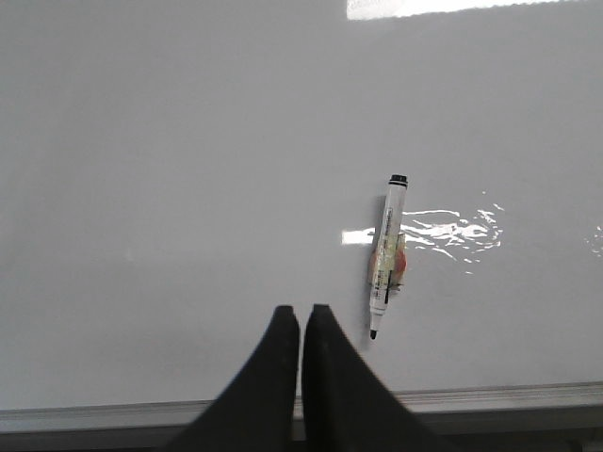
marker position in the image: column 386, row 255
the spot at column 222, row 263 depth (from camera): 16.0 inches.
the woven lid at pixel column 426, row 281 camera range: Not in the image.
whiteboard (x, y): column 189, row 169
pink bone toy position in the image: Not in view.
